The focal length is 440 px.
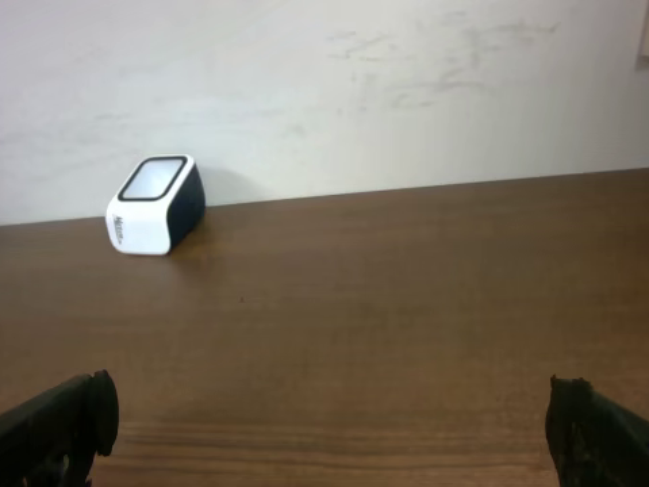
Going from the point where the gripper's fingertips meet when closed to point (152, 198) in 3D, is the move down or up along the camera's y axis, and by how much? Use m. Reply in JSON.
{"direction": "up", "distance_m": 0.090}

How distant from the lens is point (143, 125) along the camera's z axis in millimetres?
601

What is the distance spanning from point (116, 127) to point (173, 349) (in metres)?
0.372

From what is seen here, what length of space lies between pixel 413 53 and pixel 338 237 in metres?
0.243

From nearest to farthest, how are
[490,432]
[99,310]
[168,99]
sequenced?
[490,432]
[99,310]
[168,99]

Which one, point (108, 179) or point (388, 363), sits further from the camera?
point (108, 179)

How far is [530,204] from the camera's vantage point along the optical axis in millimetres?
534

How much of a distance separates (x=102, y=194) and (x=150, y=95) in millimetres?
180

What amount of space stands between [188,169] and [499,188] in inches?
16.04

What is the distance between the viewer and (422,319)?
0.377 meters

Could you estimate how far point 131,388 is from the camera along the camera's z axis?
34.7cm

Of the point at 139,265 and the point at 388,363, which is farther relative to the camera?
the point at 139,265

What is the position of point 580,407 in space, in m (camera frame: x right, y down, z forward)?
(0.048, 0.031, 0.083)

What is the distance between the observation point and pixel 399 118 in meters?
0.574

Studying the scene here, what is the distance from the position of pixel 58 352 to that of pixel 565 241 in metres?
0.510

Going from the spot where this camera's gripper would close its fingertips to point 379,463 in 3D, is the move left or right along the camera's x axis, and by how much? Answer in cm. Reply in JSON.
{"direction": "right", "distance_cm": 3.5}

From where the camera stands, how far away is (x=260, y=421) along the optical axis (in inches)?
11.99

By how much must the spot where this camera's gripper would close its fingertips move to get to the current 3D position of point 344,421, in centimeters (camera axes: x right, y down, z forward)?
(1.5, 8.5, 20.1)

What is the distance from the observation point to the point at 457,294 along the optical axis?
401mm

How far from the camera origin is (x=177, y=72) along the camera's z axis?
1.846 ft

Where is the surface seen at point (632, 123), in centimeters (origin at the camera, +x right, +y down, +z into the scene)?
(39.2, -15.3, 55.8)

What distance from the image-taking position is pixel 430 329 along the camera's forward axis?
0.365 m

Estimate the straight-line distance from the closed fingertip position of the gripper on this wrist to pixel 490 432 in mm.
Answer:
226

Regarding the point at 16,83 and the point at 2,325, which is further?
the point at 16,83

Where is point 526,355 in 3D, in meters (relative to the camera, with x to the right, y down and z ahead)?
(0.151, 0.083, 0.328)

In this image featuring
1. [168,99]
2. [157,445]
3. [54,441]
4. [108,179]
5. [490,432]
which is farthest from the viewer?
[108,179]

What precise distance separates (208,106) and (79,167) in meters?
0.227
